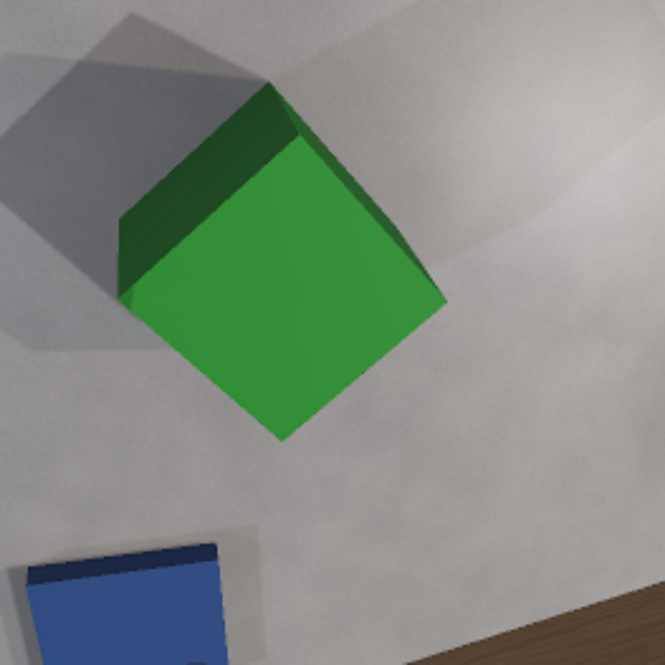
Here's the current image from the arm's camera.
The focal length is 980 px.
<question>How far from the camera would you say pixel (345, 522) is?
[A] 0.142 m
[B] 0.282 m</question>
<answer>B</answer>
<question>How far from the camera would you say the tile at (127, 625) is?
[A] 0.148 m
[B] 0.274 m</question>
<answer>B</answer>
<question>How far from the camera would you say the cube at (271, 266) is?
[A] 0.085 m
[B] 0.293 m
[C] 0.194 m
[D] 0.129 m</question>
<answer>C</answer>
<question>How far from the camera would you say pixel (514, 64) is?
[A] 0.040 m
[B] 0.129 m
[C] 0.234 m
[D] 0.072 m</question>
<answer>C</answer>
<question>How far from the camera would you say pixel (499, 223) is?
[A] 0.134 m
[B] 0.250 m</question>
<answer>B</answer>
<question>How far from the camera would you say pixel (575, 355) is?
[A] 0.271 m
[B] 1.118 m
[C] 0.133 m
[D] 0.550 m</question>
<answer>A</answer>
